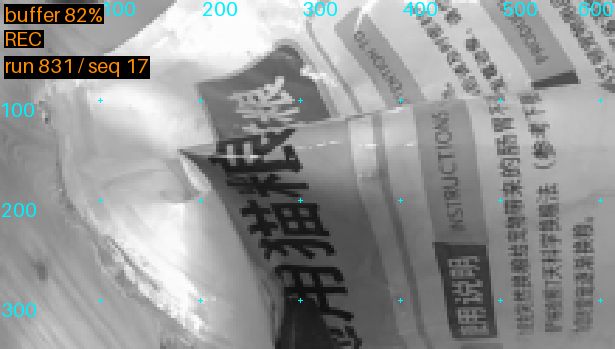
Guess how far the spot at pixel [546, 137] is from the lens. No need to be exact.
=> Approx. 12 cm.
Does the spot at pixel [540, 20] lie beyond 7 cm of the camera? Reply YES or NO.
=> YES.
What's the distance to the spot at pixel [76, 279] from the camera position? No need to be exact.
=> Approx. 48 cm.
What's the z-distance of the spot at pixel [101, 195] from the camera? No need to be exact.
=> Approx. 13 cm.
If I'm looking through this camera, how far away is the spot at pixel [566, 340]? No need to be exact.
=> Approx. 14 cm.
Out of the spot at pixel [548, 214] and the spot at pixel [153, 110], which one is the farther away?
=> The spot at pixel [153, 110].
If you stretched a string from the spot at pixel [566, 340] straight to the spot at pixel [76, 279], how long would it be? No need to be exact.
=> Approx. 40 cm.
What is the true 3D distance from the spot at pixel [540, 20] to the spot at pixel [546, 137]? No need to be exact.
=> Approx. 4 cm.
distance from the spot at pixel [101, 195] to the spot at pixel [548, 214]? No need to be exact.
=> Approx. 8 cm.
